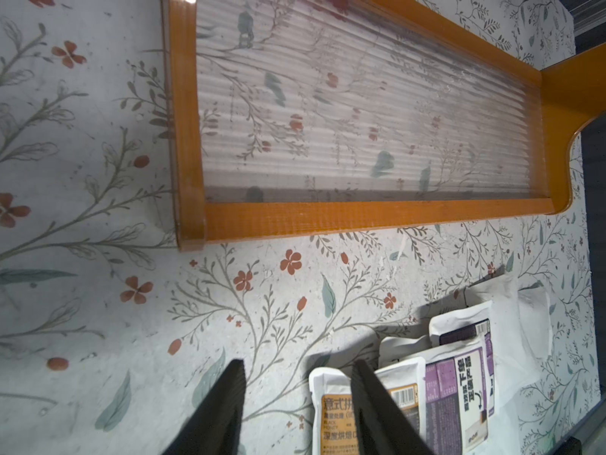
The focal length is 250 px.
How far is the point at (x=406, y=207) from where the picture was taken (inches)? 8.2 in
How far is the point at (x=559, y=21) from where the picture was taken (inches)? 19.0 in
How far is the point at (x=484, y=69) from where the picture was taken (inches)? 12.7 in
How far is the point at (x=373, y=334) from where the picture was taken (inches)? 8.6 in
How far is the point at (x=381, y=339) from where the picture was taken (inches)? 8.8 in
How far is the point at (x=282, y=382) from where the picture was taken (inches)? 6.8 in
